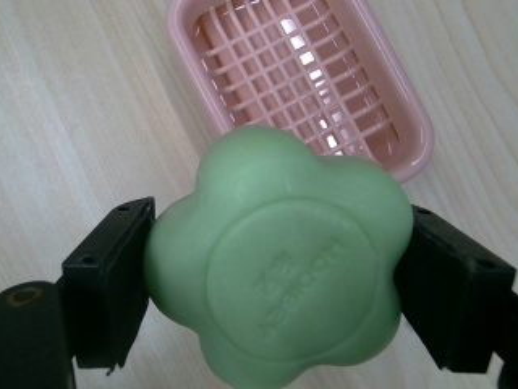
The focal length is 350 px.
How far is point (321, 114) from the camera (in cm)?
17.3
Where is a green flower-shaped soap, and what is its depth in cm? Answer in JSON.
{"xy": [277, 247], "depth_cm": 7.0}
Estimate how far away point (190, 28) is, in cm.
15.8
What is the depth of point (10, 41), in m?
0.184
